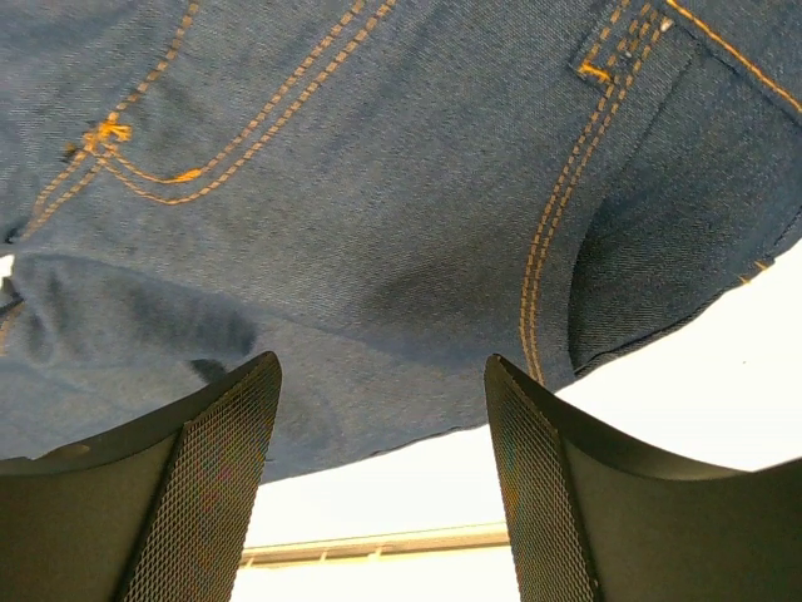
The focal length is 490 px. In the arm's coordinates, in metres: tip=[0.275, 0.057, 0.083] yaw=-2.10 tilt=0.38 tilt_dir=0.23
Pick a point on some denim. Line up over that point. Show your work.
Denim: at (533, 182)
Going straight down, the gripper lands at: (416, 288)
Gap right in the picture ≈ 0.036 m
Gap up in the picture ≈ 0.044 m
Picture right, in the arm's axes = (cos(yaw), sin(yaw)) = (cos(-2.10), sin(-2.10)) = (-0.505, -0.863)
Picture up, in the arm's axes = (-sin(yaw), cos(yaw)) = (0.863, -0.505)
Move = gap right * picture right + gap up * picture up = 0.036 * (-0.505, -0.863) + 0.044 * (0.863, -0.505) = (0.020, -0.053) m
Goal = tip + move = (0.275, 0.057) + (0.020, -0.053) = (0.295, 0.004) m
Distance to move = sqrt(0.020^2 + (-0.053)^2) = 0.057 m
Lined up to begin with (within 0.02 m)? 0.057 >= 0.02, so no
